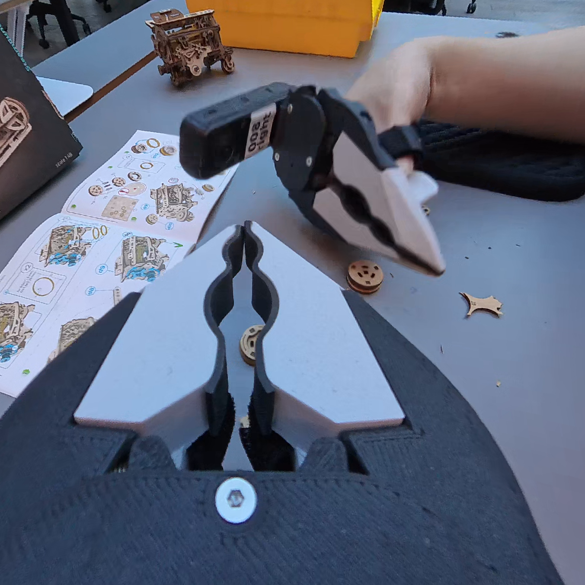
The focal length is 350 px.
The depth of the point at (332, 103) is 22 centimeters.
The real-world distance between the point at (53, 84) and the point at (171, 94) is approximately 18 centimeters.
Of the two, the point at (171, 94) and the point at (110, 266), the farther is the point at (171, 94).
The image puts the point at (187, 355) at a depth of 8 centimeters.
The point at (53, 84) is at a depth of 43 centimeters.
